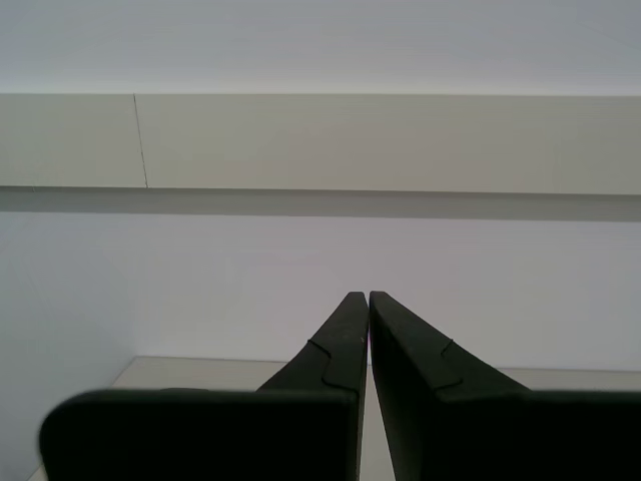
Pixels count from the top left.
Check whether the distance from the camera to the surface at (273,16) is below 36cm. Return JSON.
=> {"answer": false}
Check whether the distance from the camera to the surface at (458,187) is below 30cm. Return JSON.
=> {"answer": false}
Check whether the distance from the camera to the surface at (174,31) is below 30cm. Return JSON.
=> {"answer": false}
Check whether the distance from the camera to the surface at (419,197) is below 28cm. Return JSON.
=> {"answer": false}
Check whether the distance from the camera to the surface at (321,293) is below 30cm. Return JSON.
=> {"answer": false}
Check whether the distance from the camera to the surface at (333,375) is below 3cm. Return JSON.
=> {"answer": false}
